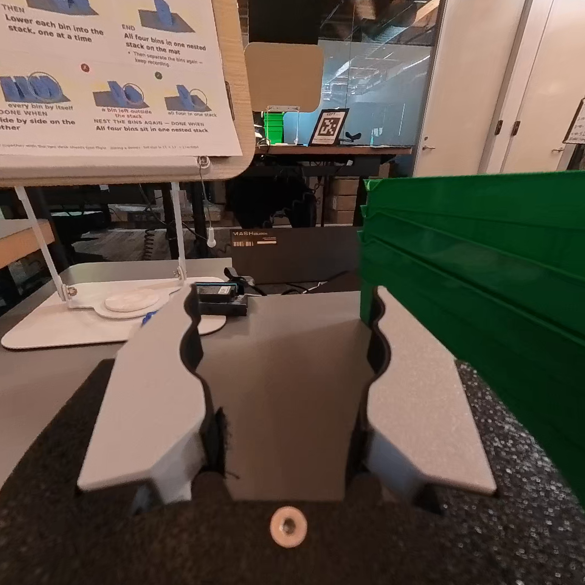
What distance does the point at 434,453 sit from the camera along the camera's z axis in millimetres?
63

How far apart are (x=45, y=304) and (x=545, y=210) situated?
487 millimetres

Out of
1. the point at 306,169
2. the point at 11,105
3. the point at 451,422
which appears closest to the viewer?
the point at 451,422

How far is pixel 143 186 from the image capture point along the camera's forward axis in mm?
1511

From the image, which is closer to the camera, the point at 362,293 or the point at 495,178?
the point at 495,178

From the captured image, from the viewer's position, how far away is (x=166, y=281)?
437 millimetres

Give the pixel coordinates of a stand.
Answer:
[70,50]

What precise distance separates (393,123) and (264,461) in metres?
4.35

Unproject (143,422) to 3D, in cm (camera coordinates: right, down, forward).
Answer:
(-3.5, 3.0, 6.7)

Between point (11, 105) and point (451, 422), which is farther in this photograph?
point (11, 105)

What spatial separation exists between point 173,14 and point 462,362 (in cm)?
41.6

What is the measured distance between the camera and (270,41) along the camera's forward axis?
133.3 cm

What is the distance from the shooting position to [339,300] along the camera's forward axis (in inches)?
16.28

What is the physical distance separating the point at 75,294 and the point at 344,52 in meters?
4.04

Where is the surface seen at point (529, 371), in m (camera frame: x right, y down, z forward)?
(0.122, 0.042, 0.158)

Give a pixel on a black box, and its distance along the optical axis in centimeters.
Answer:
[295,254], 52.9 centimeters

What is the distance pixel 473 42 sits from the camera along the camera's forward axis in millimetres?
3613

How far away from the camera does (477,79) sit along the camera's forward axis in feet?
12.38

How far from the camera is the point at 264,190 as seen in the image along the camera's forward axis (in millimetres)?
1672
